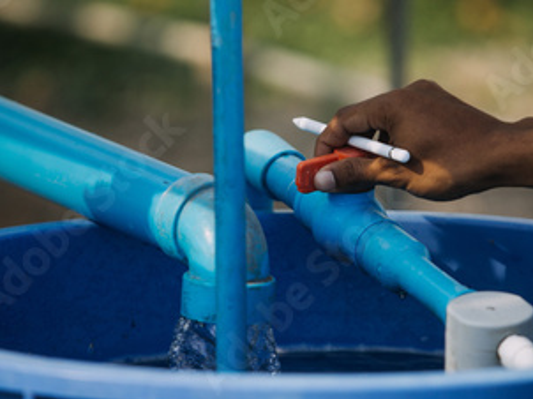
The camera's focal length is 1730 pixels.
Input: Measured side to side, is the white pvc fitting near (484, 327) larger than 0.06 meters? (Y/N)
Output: Y
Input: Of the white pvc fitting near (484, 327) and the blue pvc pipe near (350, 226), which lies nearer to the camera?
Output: Of the white pvc fitting near (484, 327) and the blue pvc pipe near (350, 226), the camera is closer to the white pvc fitting.
